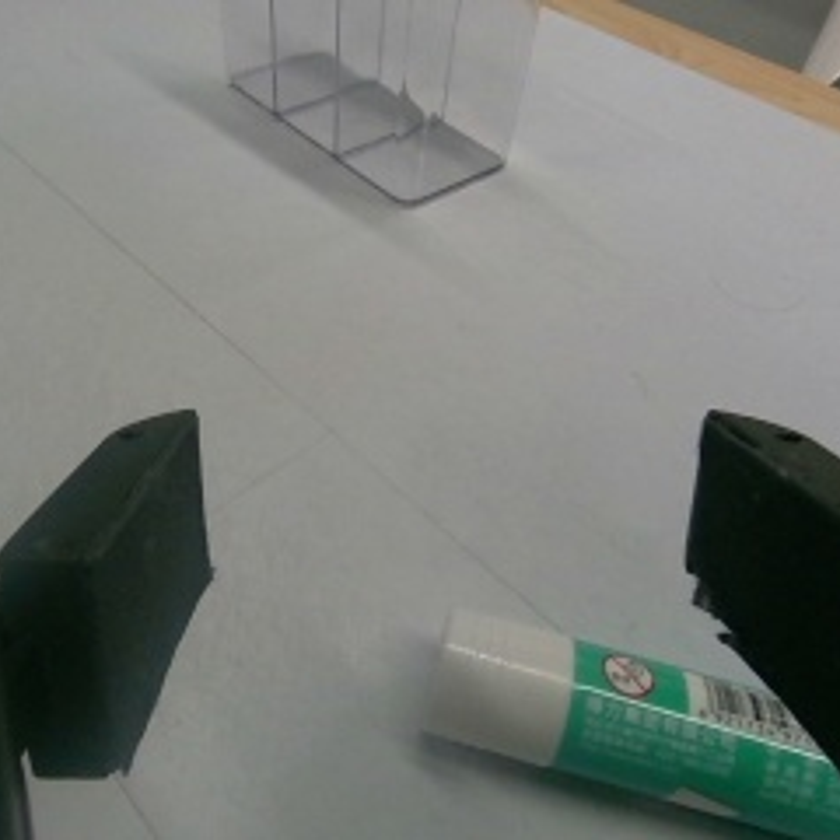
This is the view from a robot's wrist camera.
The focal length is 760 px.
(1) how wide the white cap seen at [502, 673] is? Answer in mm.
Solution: 27
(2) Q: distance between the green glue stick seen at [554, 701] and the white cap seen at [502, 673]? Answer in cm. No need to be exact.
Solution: 1
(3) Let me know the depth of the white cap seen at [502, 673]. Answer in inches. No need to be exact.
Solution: 6
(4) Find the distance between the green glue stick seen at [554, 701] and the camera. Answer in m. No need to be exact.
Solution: 0.15
